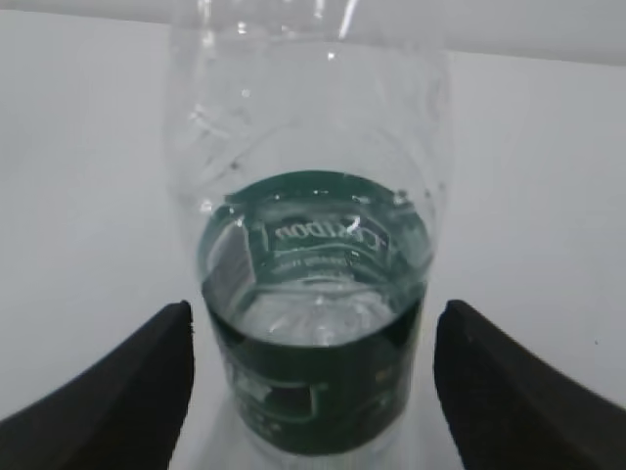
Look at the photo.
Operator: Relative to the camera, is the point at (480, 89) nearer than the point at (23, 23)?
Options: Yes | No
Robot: Yes
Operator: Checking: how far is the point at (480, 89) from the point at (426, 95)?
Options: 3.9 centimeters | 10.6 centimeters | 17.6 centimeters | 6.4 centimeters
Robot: 3.9 centimeters
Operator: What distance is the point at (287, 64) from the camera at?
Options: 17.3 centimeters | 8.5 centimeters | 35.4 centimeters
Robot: 35.4 centimeters
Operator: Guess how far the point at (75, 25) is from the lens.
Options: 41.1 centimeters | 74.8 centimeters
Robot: 41.1 centimeters
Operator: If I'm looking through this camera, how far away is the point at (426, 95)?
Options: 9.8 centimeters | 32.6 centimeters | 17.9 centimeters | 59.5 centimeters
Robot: 32.6 centimeters
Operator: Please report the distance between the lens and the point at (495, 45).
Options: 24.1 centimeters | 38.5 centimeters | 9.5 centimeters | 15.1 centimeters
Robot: 38.5 centimeters
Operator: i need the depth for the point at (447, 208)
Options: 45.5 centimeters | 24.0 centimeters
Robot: 24.0 centimeters
